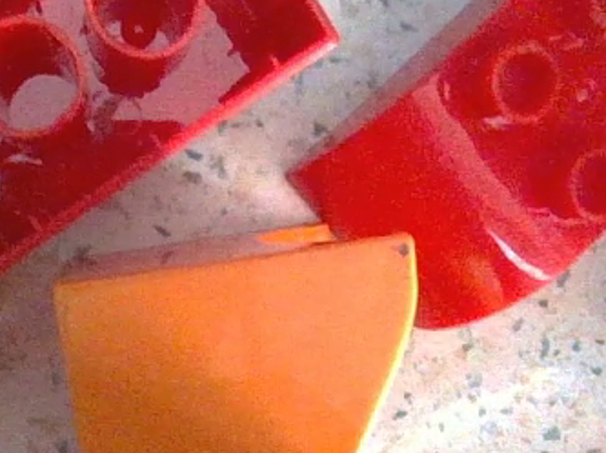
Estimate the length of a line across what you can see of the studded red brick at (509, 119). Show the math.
Actual span ≈ 3.1 cm
Opposite edges: (451, 50), (605, 232)
Span in pixels = √((605 - 451)² + (232 - 50)²) = 238 px
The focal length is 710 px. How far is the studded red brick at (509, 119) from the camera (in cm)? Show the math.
Distance = focal length × actual span / span in pixels = 710 × 3.1 / 238 = 9.2 cm
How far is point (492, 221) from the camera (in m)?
0.090
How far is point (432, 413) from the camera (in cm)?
11.2
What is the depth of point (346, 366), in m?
0.074
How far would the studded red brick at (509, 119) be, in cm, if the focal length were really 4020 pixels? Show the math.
Distance = focal length × actual span / span in pixels = 4020 × 3.1 / 238 = 52.4 cm
